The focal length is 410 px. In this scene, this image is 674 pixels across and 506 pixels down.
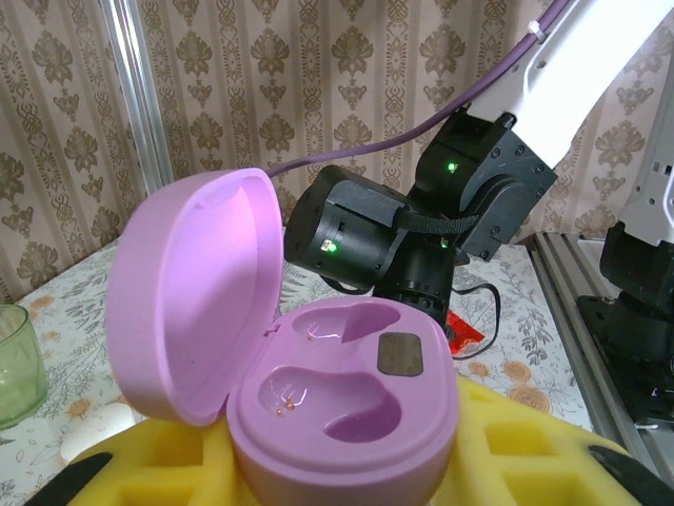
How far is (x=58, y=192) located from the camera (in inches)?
24.70

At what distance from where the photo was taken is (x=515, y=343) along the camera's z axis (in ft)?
1.527

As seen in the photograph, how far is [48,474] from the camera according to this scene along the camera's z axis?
13.12 inches

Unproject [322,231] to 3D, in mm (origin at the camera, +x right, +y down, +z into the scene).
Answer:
(-11, -13, 246)

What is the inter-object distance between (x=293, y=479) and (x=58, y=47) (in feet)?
2.520

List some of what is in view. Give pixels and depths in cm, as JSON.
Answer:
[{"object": "purple charging case", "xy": [348, 406], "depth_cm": 7.3}]

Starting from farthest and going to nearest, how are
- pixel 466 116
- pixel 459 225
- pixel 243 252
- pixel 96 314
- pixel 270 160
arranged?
pixel 270 160, pixel 96 314, pixel 466 116, pixel 459 225, pixel 243 252

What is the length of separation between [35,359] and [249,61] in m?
0.548

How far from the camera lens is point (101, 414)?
0.353 metres

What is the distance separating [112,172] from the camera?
28.75 inches

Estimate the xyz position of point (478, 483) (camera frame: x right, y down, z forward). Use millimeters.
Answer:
(19, 31, 55)

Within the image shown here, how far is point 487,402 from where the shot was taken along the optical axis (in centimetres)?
7.4

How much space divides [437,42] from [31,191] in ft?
2.100

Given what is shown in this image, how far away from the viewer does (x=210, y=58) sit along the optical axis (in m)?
0.711

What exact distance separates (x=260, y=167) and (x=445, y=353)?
74.7 cm

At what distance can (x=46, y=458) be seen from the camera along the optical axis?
0.347 meters

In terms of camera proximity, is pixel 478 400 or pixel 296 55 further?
pixel 296 55

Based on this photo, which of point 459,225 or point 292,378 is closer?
point 292,378
